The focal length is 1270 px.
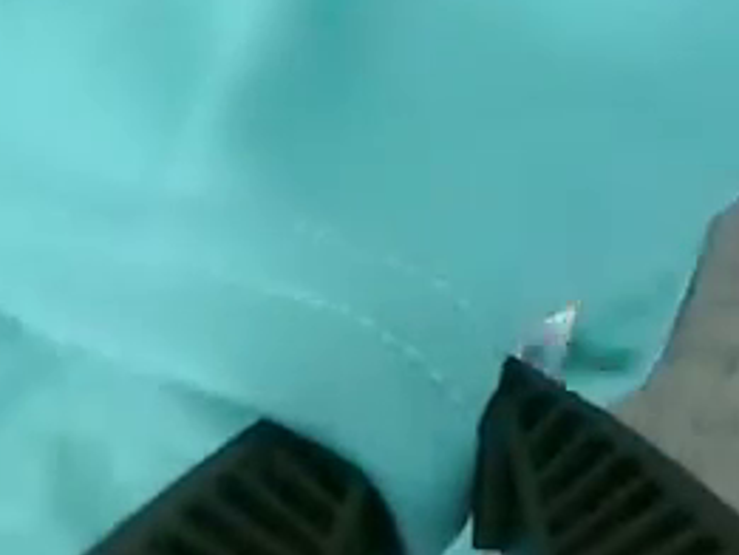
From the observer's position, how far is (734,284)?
0.22 m

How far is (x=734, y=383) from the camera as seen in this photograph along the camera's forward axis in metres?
0.23

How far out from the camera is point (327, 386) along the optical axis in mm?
129

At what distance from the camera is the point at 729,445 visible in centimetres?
22.8

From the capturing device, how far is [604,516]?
4.17 inches

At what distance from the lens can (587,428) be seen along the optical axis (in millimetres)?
117

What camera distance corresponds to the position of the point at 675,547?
10.1cm

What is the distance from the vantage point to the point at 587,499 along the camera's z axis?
0.11 metres

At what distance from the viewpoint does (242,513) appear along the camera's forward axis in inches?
4.26
